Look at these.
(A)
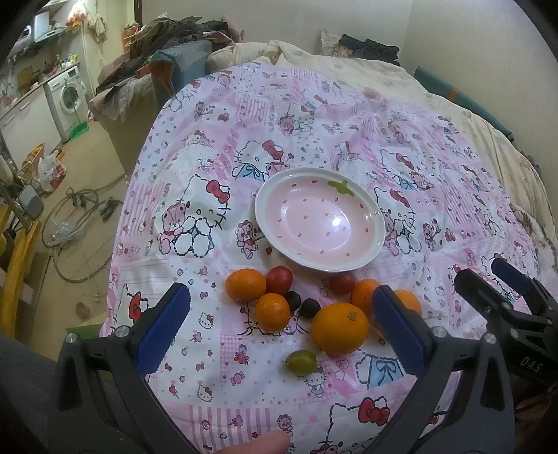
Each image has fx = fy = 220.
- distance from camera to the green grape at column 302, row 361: 181 mm
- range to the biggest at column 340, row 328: 190 mm
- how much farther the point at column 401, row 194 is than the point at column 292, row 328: 143 mm
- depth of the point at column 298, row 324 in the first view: 229 mm
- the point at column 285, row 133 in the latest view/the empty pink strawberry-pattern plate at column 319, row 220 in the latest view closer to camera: the empty pink strawberry-pattern plate at column 319, row 220 in the latest view
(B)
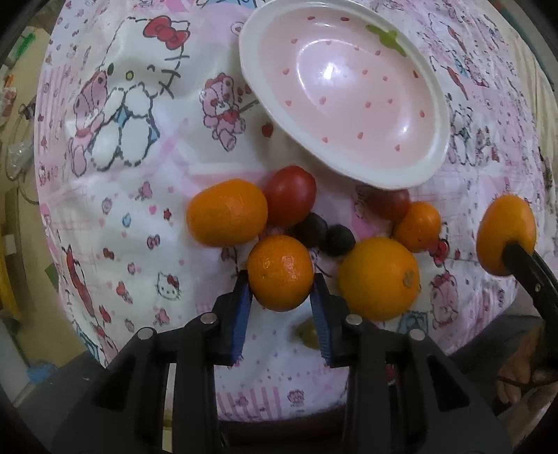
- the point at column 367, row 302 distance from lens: 124 mm
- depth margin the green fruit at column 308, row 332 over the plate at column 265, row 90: 24 mm
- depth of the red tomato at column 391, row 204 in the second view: 142 mm
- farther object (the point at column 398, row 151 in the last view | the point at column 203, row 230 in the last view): the point at column 398, row 151 in the last view
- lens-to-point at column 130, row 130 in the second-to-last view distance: 613 mm
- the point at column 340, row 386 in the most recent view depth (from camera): 150 mm
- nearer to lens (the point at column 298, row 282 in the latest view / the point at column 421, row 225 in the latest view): the point at column 298, row 282 in the latest view
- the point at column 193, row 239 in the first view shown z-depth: 264 mm
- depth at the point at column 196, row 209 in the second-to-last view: 290 mm
